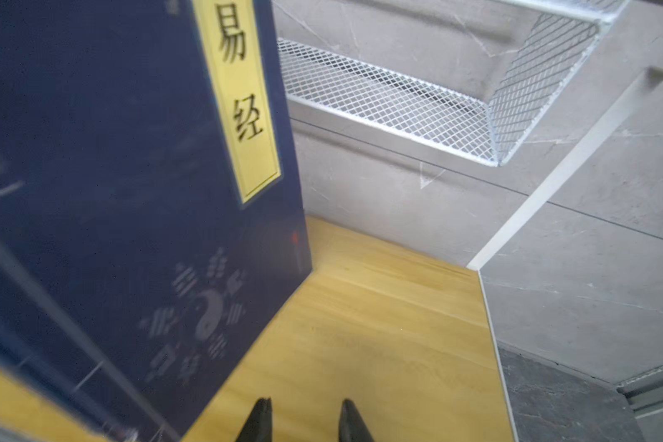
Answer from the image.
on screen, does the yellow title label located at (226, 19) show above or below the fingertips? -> above
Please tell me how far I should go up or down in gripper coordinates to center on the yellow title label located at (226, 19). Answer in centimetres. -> up by 11.1cm
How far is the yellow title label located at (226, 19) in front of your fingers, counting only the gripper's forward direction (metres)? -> about 0.063m
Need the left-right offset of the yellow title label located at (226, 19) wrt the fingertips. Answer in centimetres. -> left by 2.6cm
